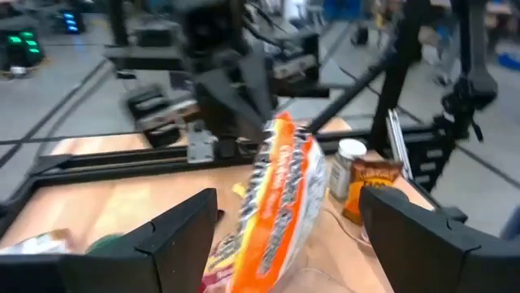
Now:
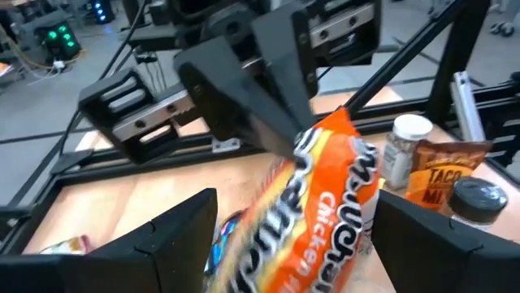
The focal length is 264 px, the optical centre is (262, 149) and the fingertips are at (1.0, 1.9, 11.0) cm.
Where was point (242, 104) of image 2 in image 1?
[232, 109]
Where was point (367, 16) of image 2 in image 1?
[311, 62]
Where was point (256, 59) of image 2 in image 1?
[240, 83]
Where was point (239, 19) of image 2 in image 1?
[230, 58]
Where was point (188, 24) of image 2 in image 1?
[195, 56]
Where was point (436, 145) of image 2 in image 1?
[367, 162]
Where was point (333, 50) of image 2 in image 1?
[291, 82]
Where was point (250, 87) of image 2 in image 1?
[237, 99]
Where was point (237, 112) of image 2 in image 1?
[227, 115]
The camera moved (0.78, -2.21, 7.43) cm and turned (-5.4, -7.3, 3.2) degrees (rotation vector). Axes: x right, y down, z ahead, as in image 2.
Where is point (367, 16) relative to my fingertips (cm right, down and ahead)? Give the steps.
Same point in image 1: (311, 62)
Lens distortion: small
Corrected for the turn = (311, 62) rotated by (5.4, 7.3, -3.2) degrees = (343, 26)
Parallax in x = 343 − 367 = -24 px
Pixels from centre = 343 − 262 = 81 px
Depth = (focal length × move right − pixels from centre × move ahead) ÷ parallax = (264 × 0.78 − 81 × 7.43) ÷ (-24) = (205.92 − 601.83) ÷ (-24) = -395.91 ÷ (-24) = 16.5 cm
Right of the camera ≈ 6.7 cm
Down from the camera ≈ -8.4 cm
From the fingertips = (right, down, depth) − fingertips = (6.7, -8.4, 16.5) − (1.0, 1.9, 11.0) = (5.7, -10.3, 5.5) cm
Between the fingers? no
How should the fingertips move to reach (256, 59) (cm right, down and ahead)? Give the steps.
Same point in image 1: (240, 83)
Lens distortion: small
Corrected for the turn = (240, 83) rotated by (5.4, 7.3, -3.2) degrees = (269, 57)
Parallax in x = 269 − 256 = 13 px
Pixels from centre = 269 − 262 = 7 px
Depth = (focal length × move right − pixels from centre × move ahead) ÷ parallax = (264 × 0.78 − 7 × 7.43) ÷ 13 = (205.92 − 52.01) ÷ 13 = 153.91 ÷ 13 = 11.8 cm
Right of the camera = (x − centre x) × depth ÷ focal length = (256 − 262) × 11.8 ÷ 264 = -0.3 cm
Down from the camera = (y − centre y) × depth ÷ focal length = (59 − 149) × 11.8 ÷ 264 = -4.0 cm
From the fingertips = (right, down, depth) − fingertips = (-0.3, -4.0, 11.8) − (1.0, 1.9, 11.0) = (-1.3, -5.9, 0.8) cm
Between the fingers? no
